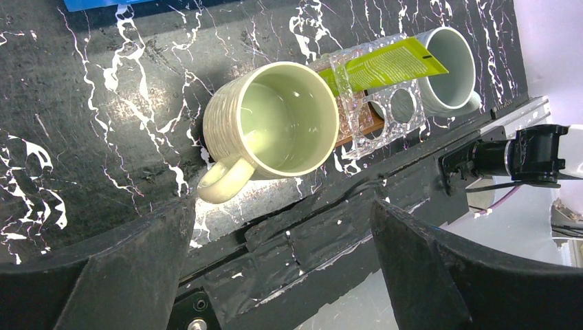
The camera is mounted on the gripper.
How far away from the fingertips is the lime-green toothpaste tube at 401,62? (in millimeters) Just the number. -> 156
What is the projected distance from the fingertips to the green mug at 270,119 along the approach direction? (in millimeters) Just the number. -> 151
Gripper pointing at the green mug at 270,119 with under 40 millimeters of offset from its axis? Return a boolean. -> False
